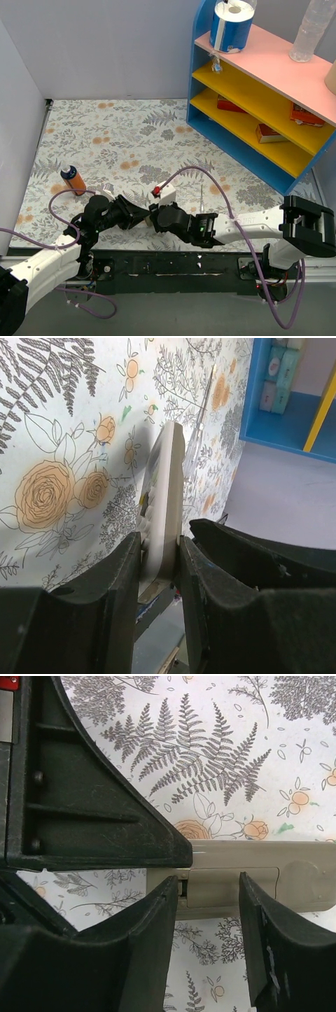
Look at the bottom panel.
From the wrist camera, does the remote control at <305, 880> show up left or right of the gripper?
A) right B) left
A)
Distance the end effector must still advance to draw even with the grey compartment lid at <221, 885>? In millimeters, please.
6 millimeters.
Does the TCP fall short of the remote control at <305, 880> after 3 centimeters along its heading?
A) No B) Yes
A)
